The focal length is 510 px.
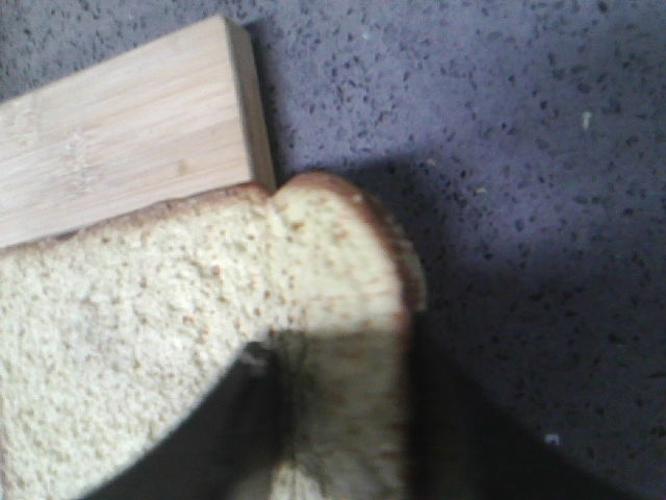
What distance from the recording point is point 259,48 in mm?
168

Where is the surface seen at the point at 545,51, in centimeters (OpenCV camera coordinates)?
(5.8, -5.0, 13.9)

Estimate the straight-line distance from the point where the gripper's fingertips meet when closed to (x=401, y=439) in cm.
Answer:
1.9

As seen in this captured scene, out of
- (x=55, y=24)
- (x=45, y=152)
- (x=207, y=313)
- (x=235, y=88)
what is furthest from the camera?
(x=55, y=24)

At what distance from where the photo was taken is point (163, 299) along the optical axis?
134 millimetres

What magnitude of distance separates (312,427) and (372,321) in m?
0.027

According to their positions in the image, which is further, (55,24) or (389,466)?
(55,24)

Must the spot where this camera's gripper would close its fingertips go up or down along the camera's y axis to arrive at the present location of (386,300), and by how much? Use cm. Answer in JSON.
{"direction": "up", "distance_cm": 1.9}

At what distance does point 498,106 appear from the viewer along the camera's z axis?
142mm

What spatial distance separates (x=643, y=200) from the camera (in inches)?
5.08

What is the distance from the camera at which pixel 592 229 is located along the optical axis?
0.133 meters

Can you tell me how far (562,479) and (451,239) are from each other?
0.086m

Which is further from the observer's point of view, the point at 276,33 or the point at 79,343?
the point at 276,33

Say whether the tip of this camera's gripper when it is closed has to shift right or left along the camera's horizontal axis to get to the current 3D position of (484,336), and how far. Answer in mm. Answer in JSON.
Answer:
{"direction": "right", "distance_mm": 39}

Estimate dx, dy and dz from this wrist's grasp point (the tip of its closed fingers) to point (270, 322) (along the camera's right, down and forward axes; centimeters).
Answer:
(-1.7, -1.2, 0.5)

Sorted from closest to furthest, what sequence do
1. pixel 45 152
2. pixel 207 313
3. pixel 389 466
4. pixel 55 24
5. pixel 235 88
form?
pixel 389 466 < pixel 207 313 < pixel 235 88 < pixel 45 152 < pixel 55 24

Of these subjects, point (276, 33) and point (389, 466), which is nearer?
point (389, 466)

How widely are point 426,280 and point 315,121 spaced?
6.0 cm

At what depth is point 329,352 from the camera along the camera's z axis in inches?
4.33

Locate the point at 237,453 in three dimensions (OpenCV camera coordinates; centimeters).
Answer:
(-1.3, 3.1, 7.4)

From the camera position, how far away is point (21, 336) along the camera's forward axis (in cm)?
15.0

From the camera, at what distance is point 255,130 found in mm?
155

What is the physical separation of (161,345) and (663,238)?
0.129 meters

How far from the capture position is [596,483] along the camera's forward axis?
0.062 metres

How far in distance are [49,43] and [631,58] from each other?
19.5 cm

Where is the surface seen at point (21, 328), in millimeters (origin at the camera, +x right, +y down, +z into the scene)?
(-89, 26, 150)

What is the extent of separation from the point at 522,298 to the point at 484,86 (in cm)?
5.9
